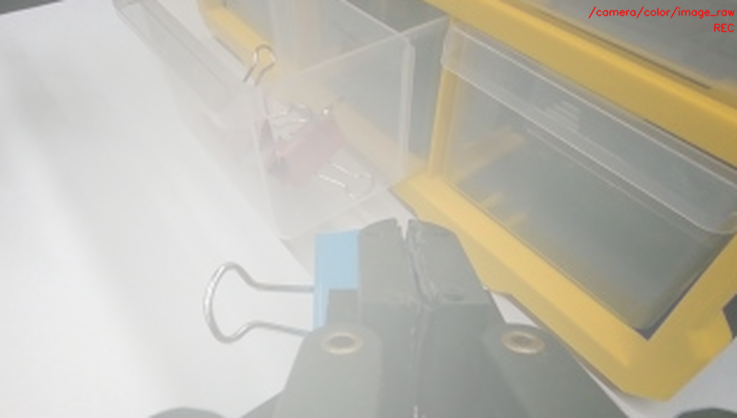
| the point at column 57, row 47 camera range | 39cm |
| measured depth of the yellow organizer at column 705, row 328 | 16cm |
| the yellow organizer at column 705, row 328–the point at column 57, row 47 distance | 45cm |
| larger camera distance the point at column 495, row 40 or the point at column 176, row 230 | the point at column 176, row 230 |
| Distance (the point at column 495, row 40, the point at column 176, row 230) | 18cm |
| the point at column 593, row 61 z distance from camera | 15cm |
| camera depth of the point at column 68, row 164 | 30cm |
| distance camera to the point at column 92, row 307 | 23cm |
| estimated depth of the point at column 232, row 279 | 24cm |
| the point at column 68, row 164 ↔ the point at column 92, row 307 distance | 11cm |
